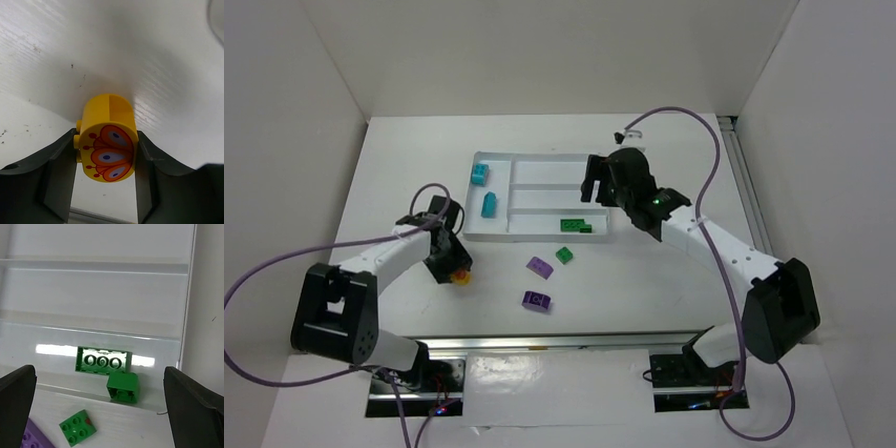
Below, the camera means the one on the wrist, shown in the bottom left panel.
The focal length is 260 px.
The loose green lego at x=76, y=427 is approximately 3.5cm in width.
